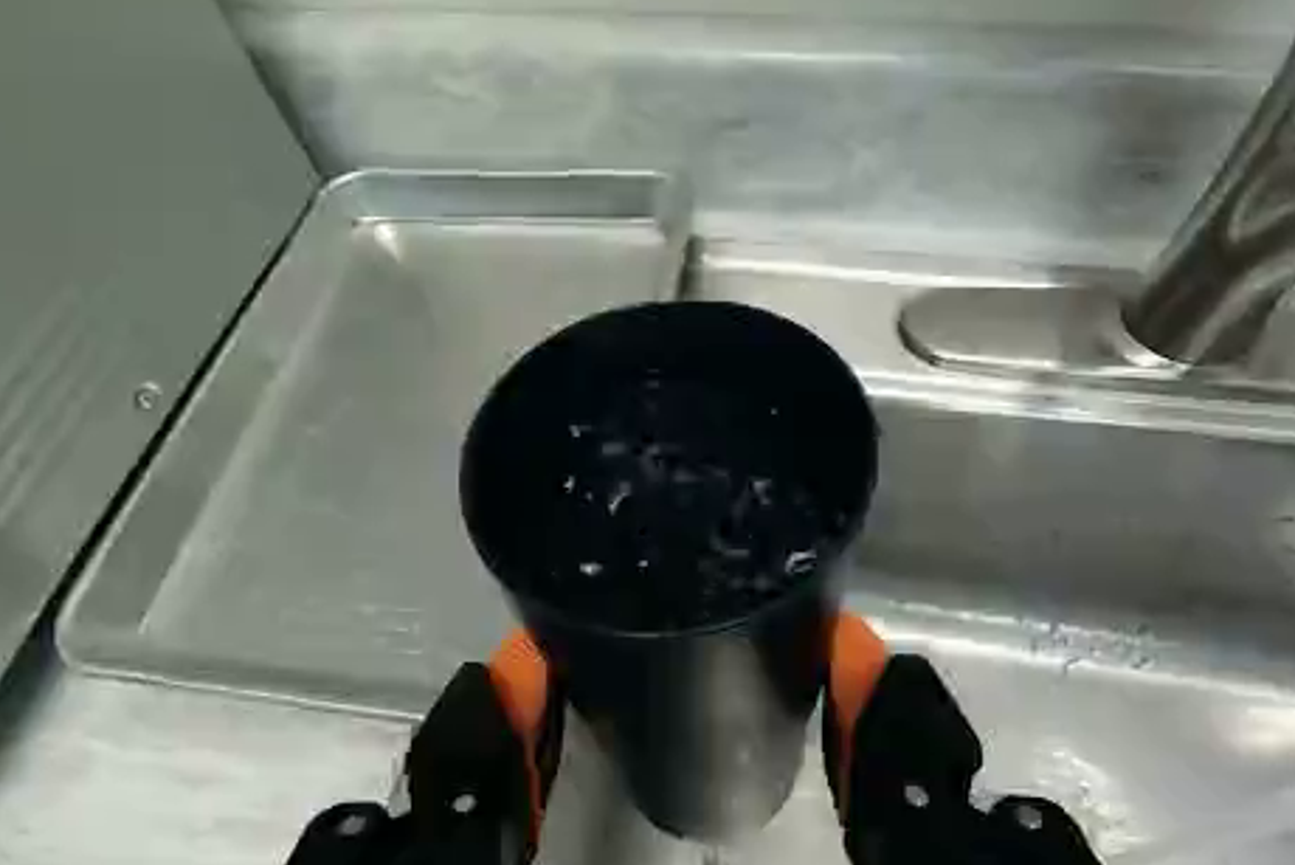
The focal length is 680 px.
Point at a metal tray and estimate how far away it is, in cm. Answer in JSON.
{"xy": [223, 567], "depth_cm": 32.0}
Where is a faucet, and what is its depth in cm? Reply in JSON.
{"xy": [1293, 187], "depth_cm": 23.3}
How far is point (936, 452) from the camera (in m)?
0.370
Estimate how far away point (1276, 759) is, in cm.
43.0
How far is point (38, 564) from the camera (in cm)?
27.8
